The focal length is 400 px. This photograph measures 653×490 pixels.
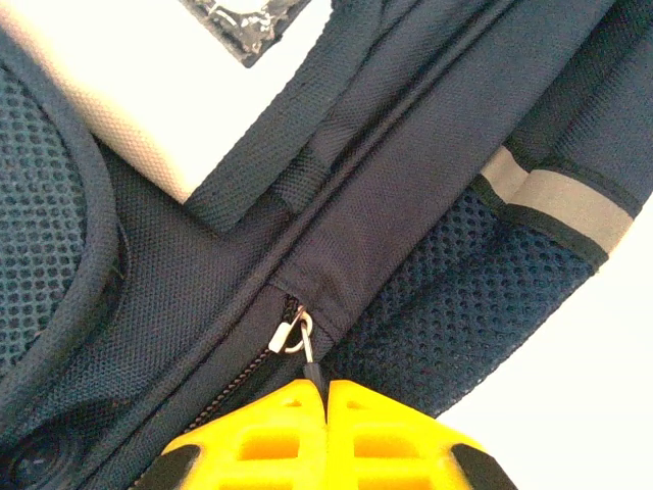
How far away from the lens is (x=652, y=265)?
15.9cm

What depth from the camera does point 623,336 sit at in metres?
0.16

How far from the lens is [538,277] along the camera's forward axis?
0.346 ft

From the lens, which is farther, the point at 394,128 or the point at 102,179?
the point at 394,128

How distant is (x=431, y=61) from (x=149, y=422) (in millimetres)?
112

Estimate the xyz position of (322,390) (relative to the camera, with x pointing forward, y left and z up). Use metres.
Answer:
(0.087, 0.001, -0.031)

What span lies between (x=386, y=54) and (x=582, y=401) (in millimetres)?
150

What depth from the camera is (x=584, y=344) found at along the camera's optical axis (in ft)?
0.51

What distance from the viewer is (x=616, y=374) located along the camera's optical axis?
0.518 feet

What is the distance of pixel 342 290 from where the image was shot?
104mm

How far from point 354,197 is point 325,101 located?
0.02 metres

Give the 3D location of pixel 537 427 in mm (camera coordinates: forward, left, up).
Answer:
(155, -82, -69)

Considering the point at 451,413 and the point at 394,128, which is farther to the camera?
the point at 451,413

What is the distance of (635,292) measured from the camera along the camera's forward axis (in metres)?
0.16

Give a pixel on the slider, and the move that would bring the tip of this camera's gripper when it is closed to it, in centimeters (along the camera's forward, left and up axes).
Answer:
(281,336), offset (0.6, 1.2, 1.4)

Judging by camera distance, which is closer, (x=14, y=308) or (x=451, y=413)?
(x=14, y=308)

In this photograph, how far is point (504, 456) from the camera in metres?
0.15
